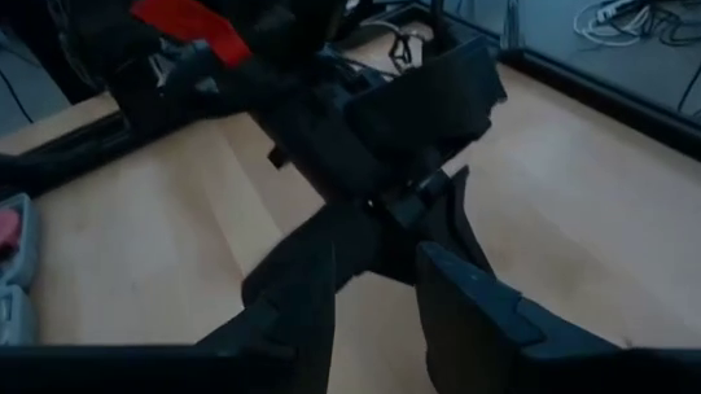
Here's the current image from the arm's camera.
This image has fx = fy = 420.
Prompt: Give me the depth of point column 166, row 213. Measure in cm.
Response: 39.4 centimeters

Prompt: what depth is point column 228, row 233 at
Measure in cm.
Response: 36.3 centimeters

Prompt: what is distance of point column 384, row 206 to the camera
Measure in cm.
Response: 19.3 centimeters

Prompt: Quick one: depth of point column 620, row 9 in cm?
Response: 184.5 centimeters

